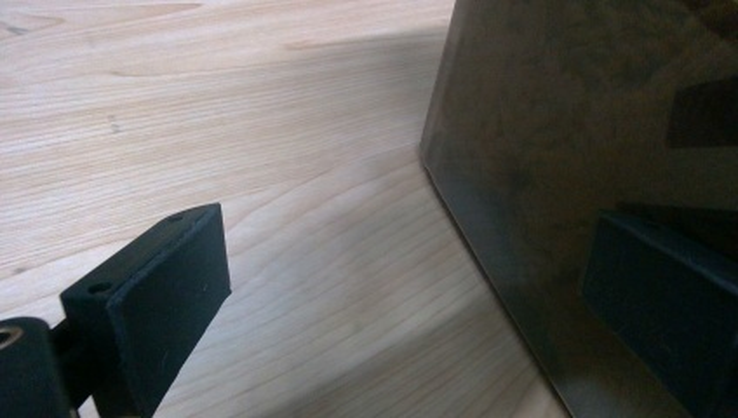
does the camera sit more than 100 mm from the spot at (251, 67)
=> yes
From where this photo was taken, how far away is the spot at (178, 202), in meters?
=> I'd say 0.157 m.
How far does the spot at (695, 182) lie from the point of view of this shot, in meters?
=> Roughly 0.070 m.
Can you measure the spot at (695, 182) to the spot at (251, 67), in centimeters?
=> About 20.0 cm.
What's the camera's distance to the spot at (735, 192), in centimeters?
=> It's roughly 6.5 cm from the lens.
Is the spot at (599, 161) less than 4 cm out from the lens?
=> no
